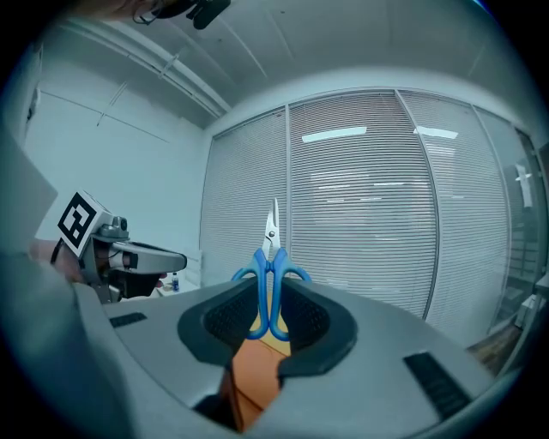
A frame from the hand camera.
is the surface at (242,105) more distant from the lens than the surface at (277,158)
True or false? true
What's the z-distance of the surface at (272,166) from the camera (cm)? Digits only. 112.4
Which of the surface at (198,203) or the surface at (252,228) is the shorter distance from the camera? surface at (252,228)
Depth to the surface at (248,201), please. Give it in cm. Digits only. 119.3
I need the actual distance from the surface at (242,105) to the surface at (252,228), not the on-screen one. Give it in cm. Digits only. 169.9
The surface at (233,111) to the surface at (277,158), how far (cm)? Digits only. 118.1
How far is the surface at (233,111) from me, looking through this camera (cm)? Digits only. 148.6
